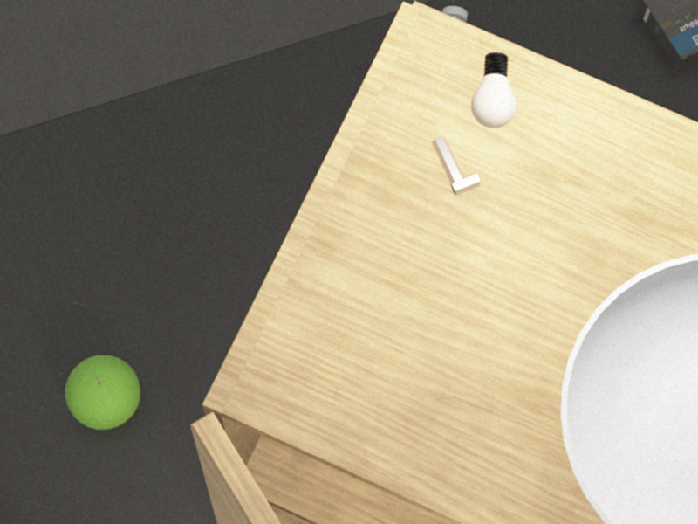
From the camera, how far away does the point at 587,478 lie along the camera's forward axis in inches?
42.27

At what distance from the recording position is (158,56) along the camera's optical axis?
288.0 centimetres

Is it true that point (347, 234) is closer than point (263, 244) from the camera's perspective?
Yes

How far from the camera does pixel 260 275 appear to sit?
1797 mm

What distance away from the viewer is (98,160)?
5.994ft

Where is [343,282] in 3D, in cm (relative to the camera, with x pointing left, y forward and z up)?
(0.3, 113.9, -1.1)

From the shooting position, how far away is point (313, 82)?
6.075ft

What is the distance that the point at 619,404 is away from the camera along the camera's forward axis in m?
1.112

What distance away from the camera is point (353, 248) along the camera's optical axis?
1.145 metres

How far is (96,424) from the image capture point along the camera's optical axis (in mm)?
1716

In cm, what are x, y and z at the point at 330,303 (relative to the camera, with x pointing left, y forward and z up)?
(1.0, 113.5, -2.3)

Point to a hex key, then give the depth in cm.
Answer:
(454, 168), 115.2 cm

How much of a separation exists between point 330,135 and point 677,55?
32.0 centimetres

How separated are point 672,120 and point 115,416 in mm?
694

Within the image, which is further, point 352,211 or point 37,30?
point 37,30

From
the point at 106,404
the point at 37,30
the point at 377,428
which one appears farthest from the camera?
the point at 37,30

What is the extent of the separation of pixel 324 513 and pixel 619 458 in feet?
0.878

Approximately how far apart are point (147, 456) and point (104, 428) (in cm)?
4.9
